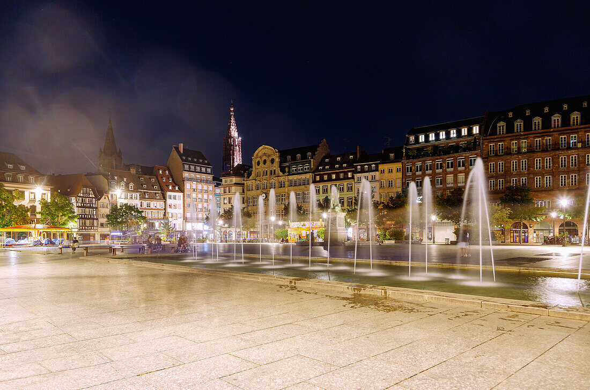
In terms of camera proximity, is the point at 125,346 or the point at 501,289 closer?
the point at 125,346

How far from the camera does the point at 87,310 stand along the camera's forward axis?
9.58m

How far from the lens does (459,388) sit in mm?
4789

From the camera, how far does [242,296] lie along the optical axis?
1130cm

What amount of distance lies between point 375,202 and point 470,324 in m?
64.4

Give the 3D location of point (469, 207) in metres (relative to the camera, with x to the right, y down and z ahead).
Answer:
(24.66, 1.71, 57.62)

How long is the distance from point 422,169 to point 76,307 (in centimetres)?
7346

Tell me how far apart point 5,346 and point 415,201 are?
6832 centimetres

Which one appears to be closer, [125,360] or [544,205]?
[125,360]

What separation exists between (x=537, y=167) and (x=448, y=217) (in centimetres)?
1967

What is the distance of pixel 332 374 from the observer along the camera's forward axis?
527 centimetres

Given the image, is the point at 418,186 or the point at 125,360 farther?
the point at 418,186

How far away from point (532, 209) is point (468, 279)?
49.1m

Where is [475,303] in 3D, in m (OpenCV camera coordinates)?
(4.21, 2.52, 9.48)

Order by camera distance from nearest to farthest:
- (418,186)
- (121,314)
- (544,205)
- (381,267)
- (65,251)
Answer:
1. (121,314)
2. (381,267)
3. (65,251)
4. (544,205)
5. (418,186)

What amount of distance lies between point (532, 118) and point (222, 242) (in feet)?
189

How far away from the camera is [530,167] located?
214 ft

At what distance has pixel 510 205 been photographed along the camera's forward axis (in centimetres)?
5850

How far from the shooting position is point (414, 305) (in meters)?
9.77

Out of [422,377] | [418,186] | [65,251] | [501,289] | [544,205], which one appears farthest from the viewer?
[418,186]

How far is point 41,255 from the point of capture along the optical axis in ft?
109

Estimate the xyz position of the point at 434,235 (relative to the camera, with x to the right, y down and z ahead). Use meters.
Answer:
(24.33, 7.05, 70.81)

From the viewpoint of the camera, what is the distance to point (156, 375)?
530cm
